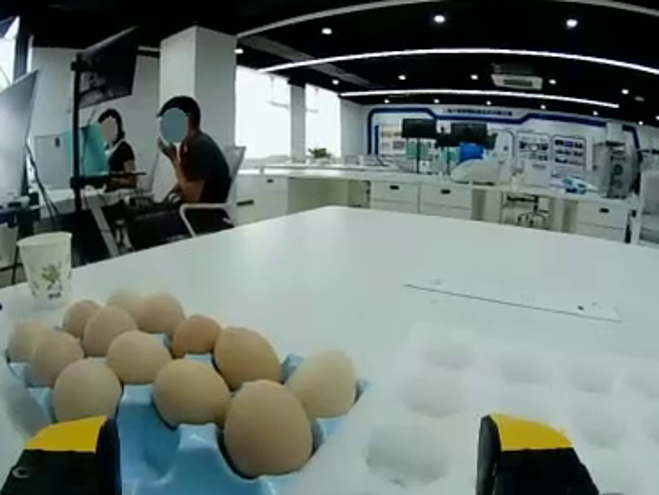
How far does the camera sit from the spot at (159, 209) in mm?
2019 millimeters.
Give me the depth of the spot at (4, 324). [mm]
287 millimeters.
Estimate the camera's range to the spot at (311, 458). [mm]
146 millimeters.
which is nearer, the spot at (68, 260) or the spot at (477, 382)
The spot at (477, 382).
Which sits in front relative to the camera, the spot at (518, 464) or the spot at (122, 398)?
The spot at (518, 464).
